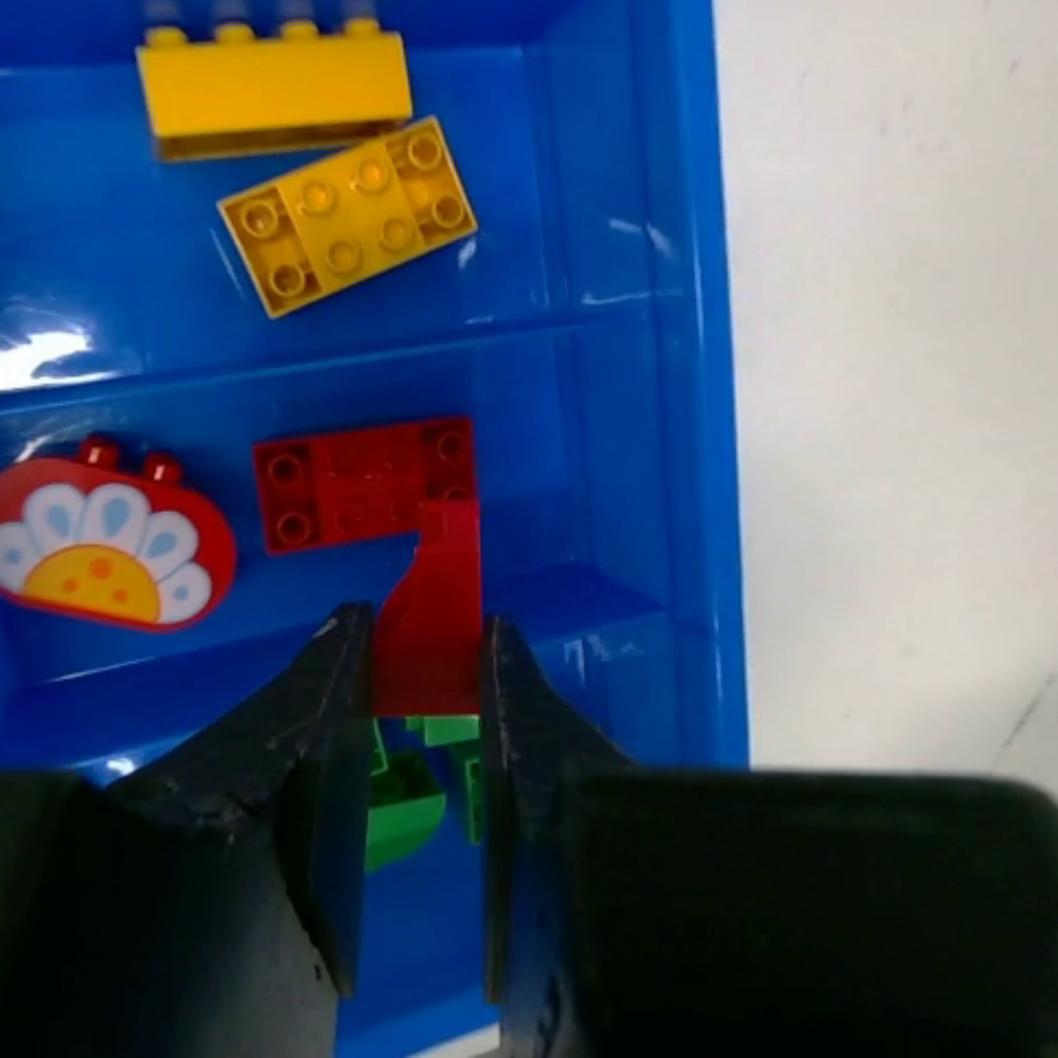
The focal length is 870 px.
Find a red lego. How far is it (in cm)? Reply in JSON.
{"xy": [353, 486], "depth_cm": 24.2}
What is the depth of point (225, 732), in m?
0.086
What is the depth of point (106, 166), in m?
0.224
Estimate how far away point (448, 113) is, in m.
0.250
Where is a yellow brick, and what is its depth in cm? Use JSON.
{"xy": [362, 210], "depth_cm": 22.8}
